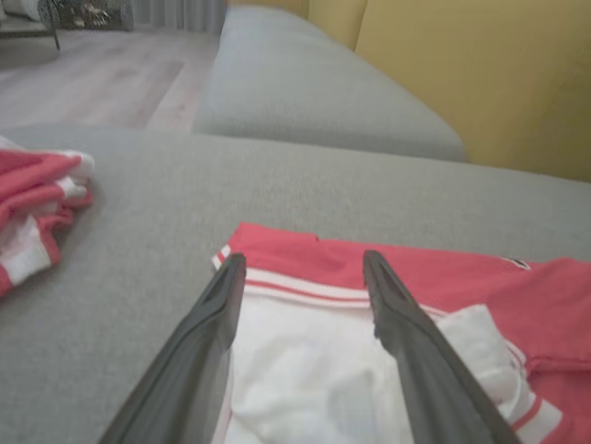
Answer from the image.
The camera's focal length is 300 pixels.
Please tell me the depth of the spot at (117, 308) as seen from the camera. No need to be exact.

About 16 cm

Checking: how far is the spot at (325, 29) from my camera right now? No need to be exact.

About 185 cm

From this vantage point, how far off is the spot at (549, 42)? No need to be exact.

About 51 cm

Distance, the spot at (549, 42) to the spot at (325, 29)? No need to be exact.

About 160 cm

